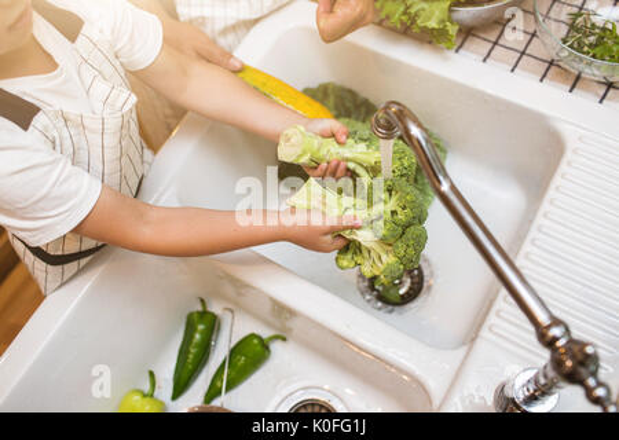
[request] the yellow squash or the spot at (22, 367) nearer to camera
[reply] spot at (22, 367)
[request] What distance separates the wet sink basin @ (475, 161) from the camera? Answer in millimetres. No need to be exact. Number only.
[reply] 893
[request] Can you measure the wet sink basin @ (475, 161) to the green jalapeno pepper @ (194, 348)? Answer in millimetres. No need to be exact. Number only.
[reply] 410
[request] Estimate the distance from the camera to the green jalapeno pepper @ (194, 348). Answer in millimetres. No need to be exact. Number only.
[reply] 847
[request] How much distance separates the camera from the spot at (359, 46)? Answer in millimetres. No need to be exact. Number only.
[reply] 861
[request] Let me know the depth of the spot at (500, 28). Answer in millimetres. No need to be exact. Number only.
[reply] 835
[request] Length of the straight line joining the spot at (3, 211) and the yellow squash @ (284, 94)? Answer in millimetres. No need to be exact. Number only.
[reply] 346
